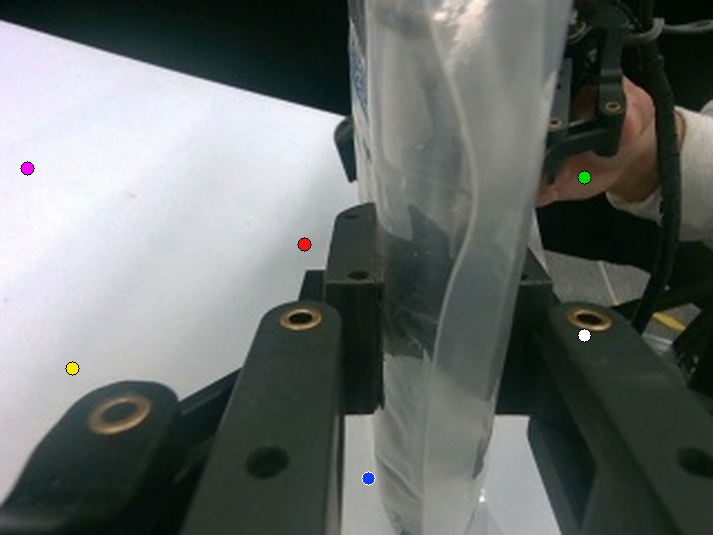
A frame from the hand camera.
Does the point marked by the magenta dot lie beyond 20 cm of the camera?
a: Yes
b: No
a
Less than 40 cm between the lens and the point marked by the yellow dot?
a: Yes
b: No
a
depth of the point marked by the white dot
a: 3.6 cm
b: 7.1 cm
b
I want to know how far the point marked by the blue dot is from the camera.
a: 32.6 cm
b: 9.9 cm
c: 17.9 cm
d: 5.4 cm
c
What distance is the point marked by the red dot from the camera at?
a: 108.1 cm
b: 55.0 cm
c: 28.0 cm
c
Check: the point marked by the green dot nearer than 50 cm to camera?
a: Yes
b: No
a
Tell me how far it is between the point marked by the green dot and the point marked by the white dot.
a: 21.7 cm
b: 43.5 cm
a
